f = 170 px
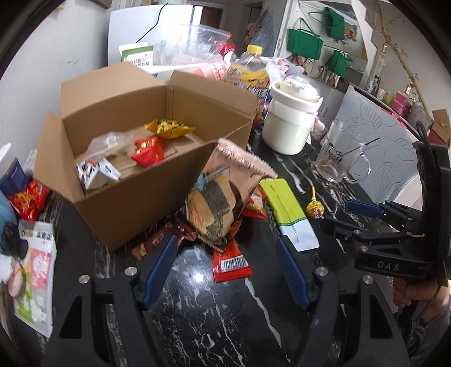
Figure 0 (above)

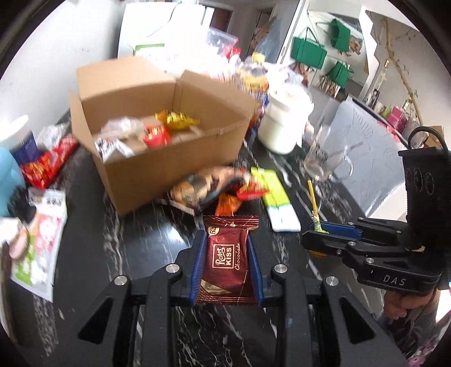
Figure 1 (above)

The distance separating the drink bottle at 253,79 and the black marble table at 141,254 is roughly 0.386 m.
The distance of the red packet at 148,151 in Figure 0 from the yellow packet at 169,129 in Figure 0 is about 0.061 m.
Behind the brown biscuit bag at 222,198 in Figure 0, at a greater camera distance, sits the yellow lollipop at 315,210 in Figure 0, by 0.058 m.
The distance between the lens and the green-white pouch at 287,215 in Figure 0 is 0.221 m.
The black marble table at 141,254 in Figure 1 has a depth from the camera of 0.167 m.
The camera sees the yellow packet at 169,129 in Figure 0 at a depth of 0.273 m.
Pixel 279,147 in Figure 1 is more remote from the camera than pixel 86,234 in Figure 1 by 0.211 m.
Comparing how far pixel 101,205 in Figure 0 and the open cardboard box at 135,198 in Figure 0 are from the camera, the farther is the open cardboard box at 135,198 in Figure 0.
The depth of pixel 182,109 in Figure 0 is 0.319 m.
